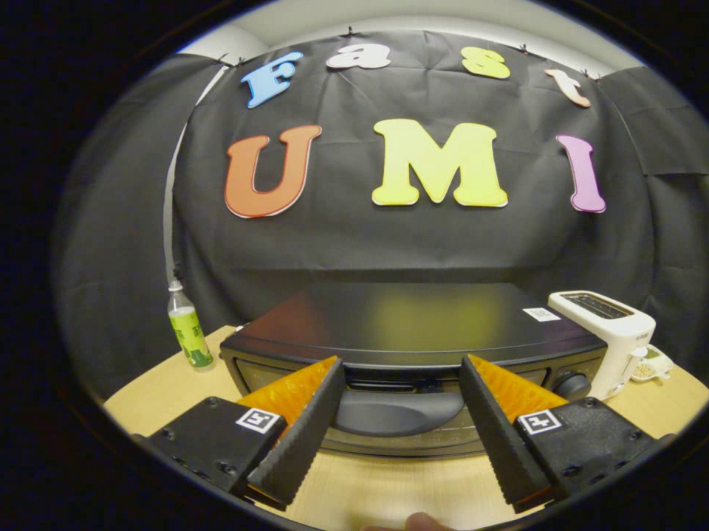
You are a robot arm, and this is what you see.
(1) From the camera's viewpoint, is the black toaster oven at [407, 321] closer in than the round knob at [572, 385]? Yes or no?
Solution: no
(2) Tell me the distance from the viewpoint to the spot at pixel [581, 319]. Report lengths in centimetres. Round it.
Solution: It's 20 centimetres away.
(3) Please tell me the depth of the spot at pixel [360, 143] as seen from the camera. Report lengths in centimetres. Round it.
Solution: 55 centimetres.
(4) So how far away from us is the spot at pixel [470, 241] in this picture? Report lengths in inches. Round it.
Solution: Close to 20 inches.
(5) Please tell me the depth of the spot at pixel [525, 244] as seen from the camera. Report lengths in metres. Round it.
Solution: The camera is 0.47 metres from the spot at pixel [525, 244].
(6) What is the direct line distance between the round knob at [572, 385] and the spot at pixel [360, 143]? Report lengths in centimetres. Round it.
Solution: Around 67 centimetres, point to point.
